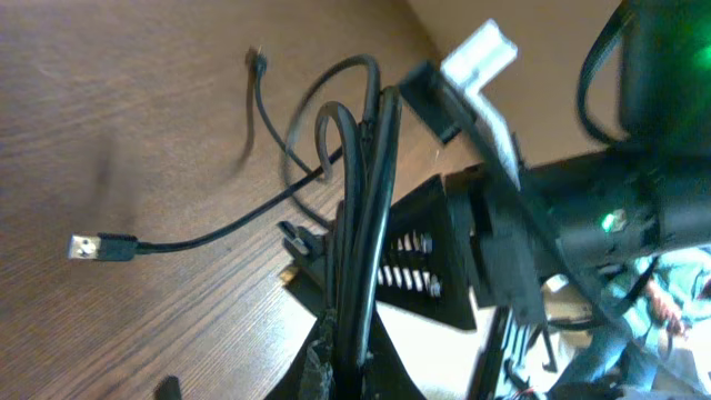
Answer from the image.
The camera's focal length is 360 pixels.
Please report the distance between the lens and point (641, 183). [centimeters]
15.9cm

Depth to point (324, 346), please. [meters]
0.070m

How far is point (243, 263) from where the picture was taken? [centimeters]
31.3cm

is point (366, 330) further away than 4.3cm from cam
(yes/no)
yes

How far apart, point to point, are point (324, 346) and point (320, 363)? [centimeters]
0.7cm

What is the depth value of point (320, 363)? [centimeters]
6.4cm

